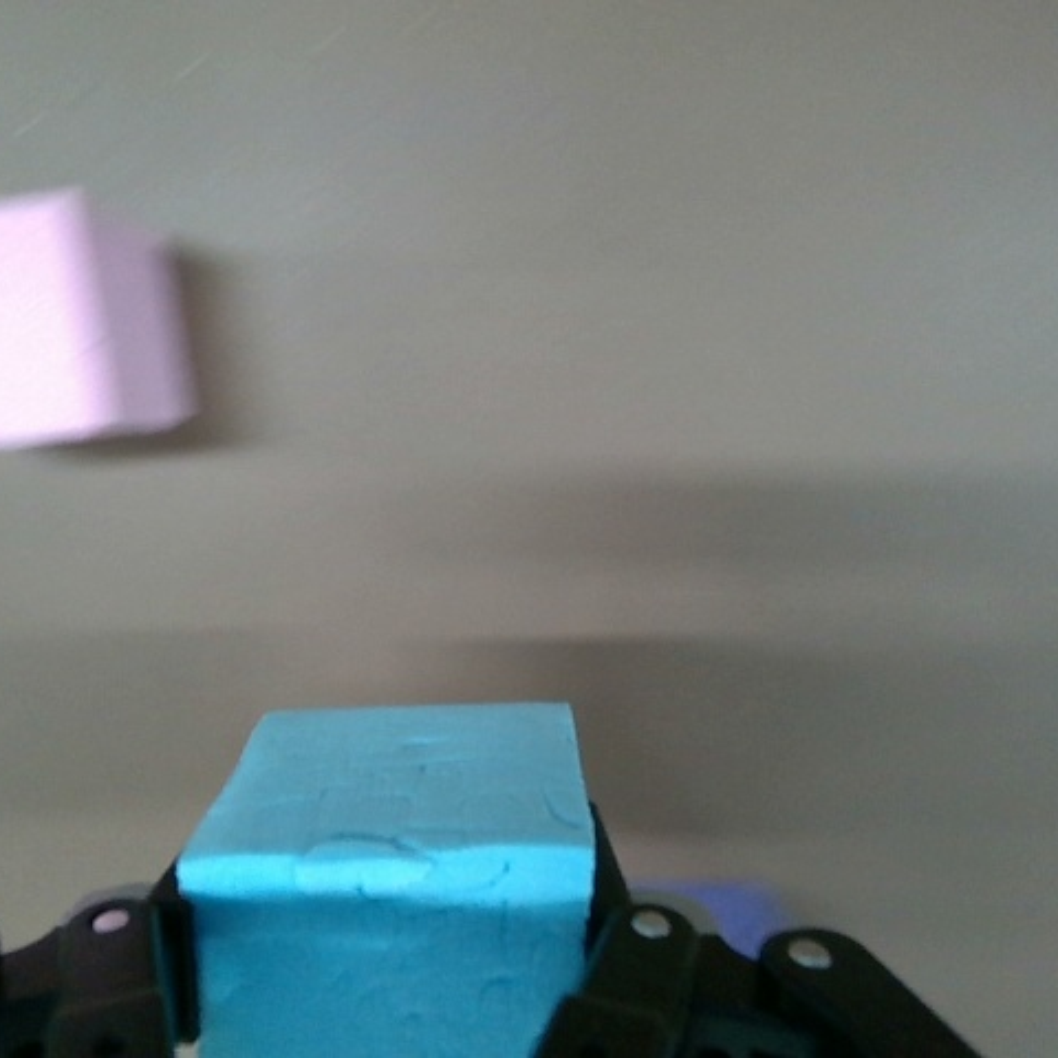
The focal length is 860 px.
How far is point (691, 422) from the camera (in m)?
0.281
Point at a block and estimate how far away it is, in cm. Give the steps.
Pixel: (386, 876)
Endpoints: (179, 880), (594, 880)
Size in the image = 594 - 179 = 415 px
Real size: about 6.0 cm
Depth = focal length * real size / size in the image = 860 * 6.0 / 415 = 12.4 cm
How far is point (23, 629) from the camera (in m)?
0.306
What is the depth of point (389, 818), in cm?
13.0
